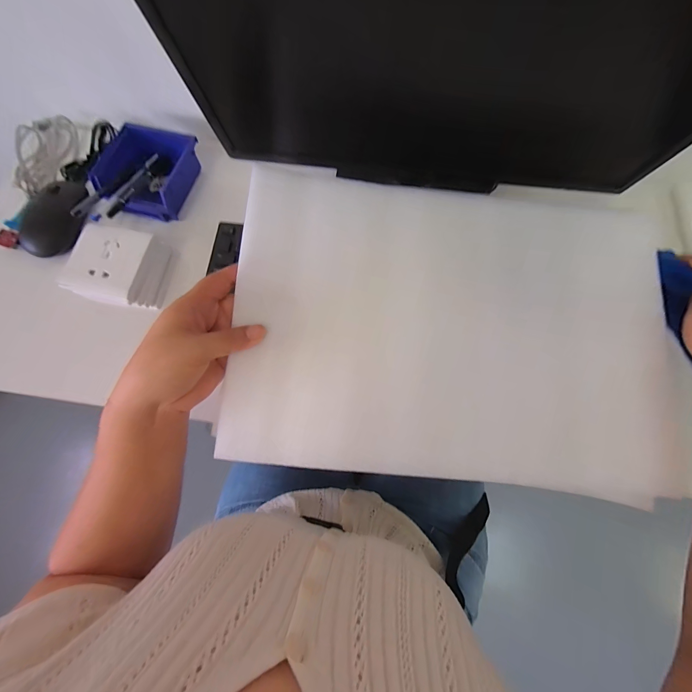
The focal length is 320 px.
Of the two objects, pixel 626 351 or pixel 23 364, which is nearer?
pixel 626 351

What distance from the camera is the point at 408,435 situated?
0.278 m

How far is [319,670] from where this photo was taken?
0.167 m

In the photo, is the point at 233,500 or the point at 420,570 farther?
the point at 233,500

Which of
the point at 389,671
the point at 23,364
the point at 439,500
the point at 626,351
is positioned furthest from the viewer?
the point at 23,364

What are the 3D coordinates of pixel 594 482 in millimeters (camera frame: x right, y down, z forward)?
(209, 115, 265)

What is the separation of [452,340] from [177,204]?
40.5cm

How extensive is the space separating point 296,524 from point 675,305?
0.420m

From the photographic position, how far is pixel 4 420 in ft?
3.871

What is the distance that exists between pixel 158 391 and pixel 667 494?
0.420 m

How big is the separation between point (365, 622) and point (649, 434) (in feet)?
0.931

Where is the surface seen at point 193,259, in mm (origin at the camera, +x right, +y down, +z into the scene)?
(-213, -121, 442)

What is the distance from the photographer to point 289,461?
26.1 cm

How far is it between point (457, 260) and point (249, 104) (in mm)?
312

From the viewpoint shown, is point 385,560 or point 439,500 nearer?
point 385,560

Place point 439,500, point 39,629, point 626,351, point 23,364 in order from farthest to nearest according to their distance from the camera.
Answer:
point 23,364
point 439,500
point 626,351
point 39,629

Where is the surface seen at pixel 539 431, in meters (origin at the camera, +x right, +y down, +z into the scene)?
(0.168, 0.074, 0.274)

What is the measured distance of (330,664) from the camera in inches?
6.70

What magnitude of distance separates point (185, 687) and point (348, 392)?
19.4cm

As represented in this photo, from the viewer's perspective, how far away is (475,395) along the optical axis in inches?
11.07

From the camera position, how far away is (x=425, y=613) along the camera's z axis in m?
0.216

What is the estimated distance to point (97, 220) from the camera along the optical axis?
39.0 cm

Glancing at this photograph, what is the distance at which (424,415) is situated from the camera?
281 millimetres
